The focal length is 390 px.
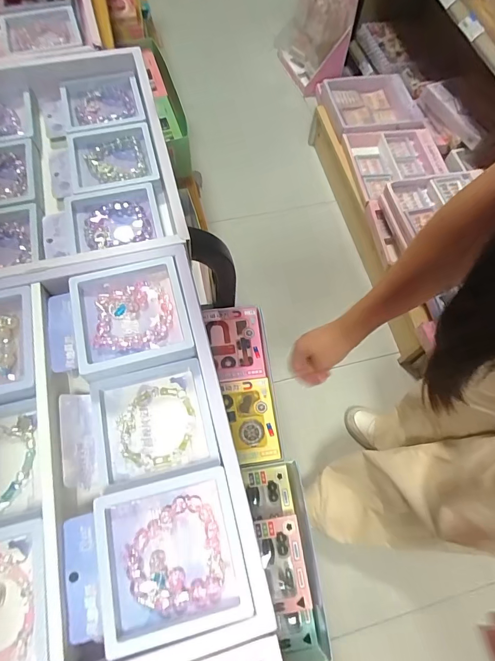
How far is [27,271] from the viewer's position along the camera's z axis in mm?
327

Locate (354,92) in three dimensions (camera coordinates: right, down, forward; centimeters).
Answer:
(35.1, -77.9, 127.7)

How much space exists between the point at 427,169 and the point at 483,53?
29.3 cm

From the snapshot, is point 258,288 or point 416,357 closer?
point 416,357

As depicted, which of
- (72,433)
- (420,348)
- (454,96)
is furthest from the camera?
(454,96)

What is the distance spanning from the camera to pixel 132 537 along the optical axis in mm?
262

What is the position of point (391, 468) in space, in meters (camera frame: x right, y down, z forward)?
(0.265, 0.253, 0.718)

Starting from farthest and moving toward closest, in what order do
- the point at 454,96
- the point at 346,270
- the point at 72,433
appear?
the point at 346,270
the point at 454,96
the point at 72,433

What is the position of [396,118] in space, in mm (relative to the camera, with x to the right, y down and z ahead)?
(477, -677, 1245)

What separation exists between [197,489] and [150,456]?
0.169 feet

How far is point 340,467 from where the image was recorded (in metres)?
0.826

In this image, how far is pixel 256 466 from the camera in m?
0.517

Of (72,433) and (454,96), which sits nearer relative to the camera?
(72,433)

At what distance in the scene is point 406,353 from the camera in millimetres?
1053

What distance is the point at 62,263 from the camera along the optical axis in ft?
1.099

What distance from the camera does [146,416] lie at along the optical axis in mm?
318

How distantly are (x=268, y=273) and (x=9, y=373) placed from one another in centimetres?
112.9

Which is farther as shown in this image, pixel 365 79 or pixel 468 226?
pixel 365 79

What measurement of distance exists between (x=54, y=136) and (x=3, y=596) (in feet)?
1.418

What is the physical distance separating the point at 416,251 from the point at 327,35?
1.352 metres

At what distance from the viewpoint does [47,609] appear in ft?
0.797

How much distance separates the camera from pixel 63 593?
0.247 metres

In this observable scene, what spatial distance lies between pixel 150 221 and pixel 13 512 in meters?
0.278
